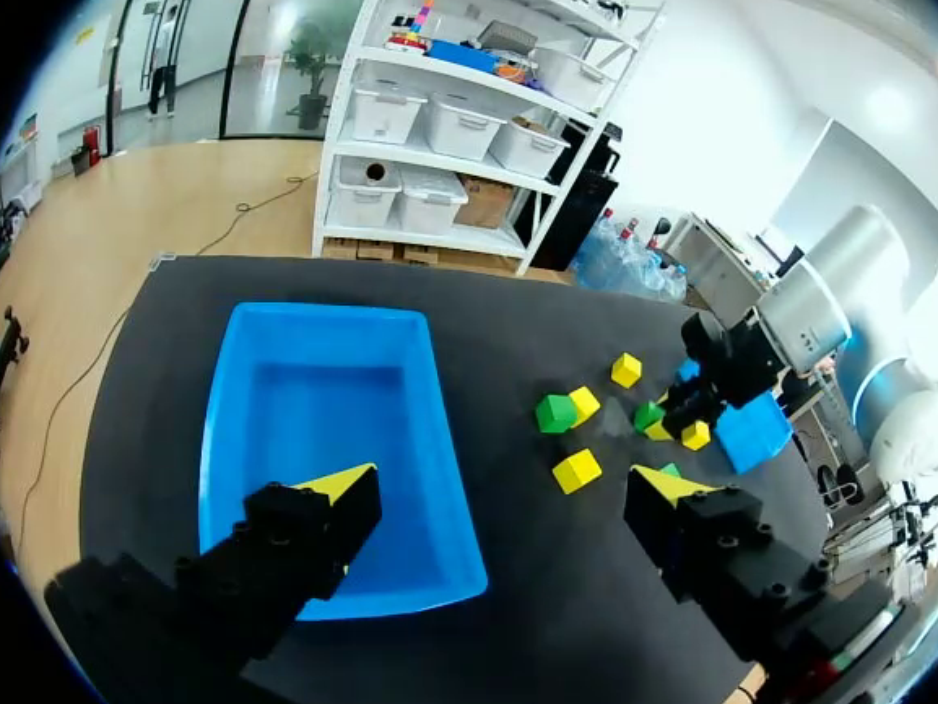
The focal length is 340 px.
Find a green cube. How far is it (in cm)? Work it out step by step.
Position in the image: (556, 412)
Edges: (535, 414), (576, 414)
Apparent size = 576 - 535 = 41 px
True size ~ 4.2 cm
Depth = focal length * true size / apparent size = 340 * 4.2 / 41 = 34.8 cm
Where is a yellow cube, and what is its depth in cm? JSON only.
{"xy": [577, 469], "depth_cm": 30.2}
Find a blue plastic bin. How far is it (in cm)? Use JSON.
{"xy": [321, 387], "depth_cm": 27.9}
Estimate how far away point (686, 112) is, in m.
1.700
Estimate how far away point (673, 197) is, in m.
2.243
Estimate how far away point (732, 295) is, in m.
2.500
